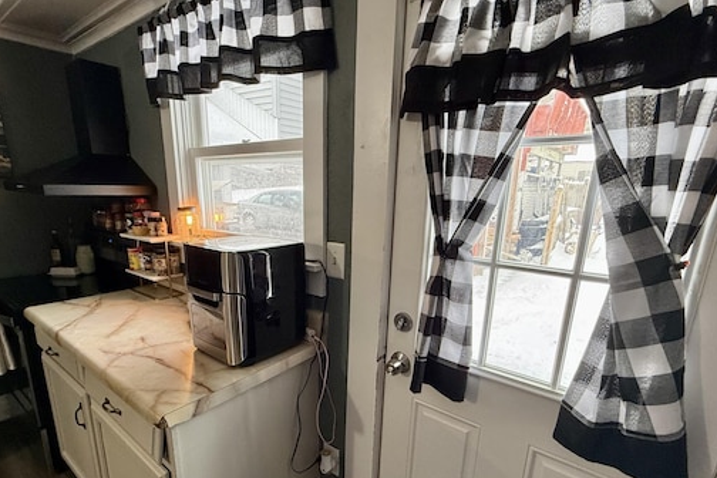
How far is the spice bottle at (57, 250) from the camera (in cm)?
216.5
